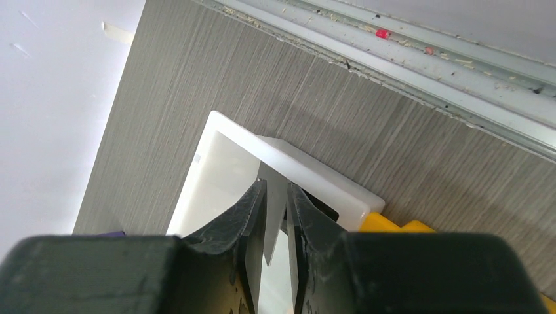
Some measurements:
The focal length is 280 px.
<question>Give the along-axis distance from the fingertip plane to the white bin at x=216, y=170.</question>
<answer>0.040 m</answer>
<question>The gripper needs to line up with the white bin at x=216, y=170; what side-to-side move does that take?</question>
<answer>left 0.042 m</answer>
